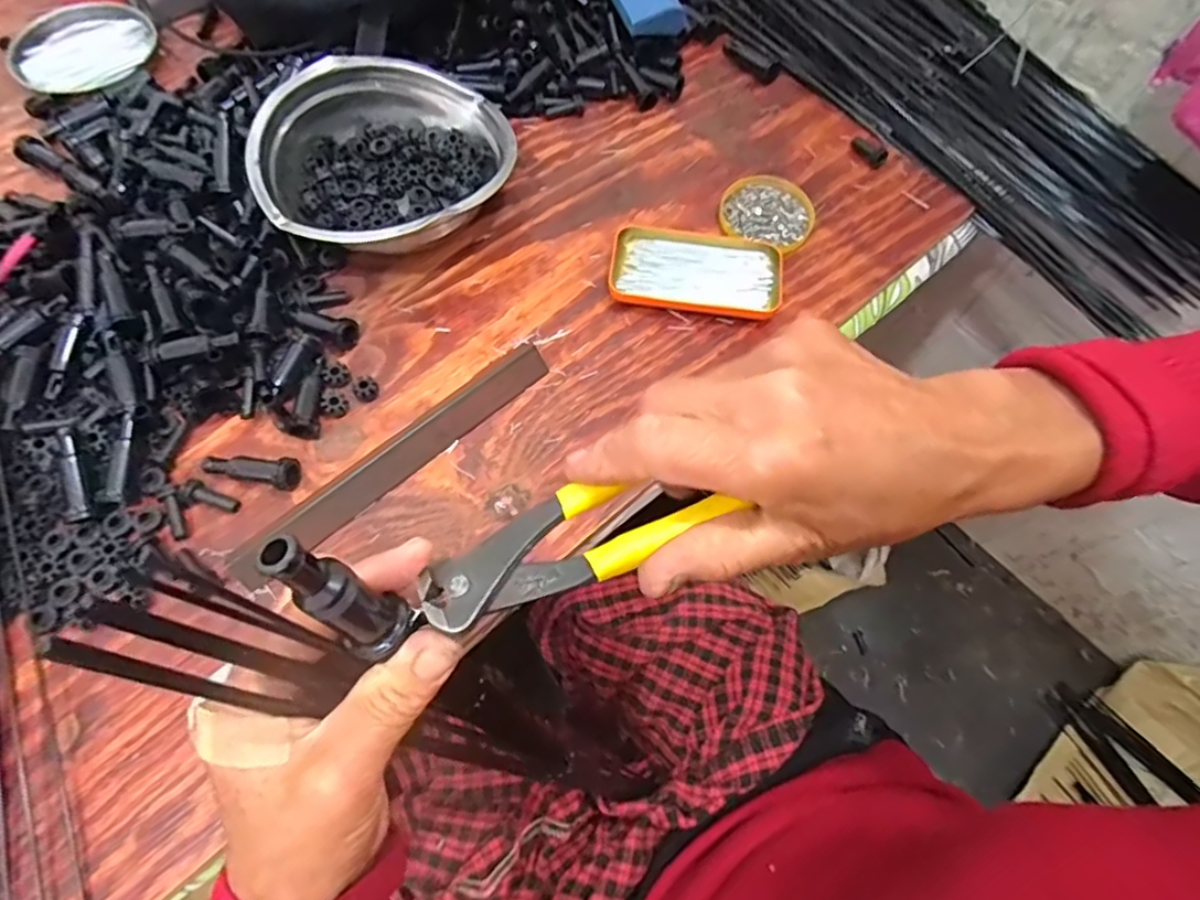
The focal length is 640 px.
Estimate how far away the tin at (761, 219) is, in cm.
58.7
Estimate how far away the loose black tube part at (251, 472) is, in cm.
45.9
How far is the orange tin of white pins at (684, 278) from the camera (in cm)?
54.9
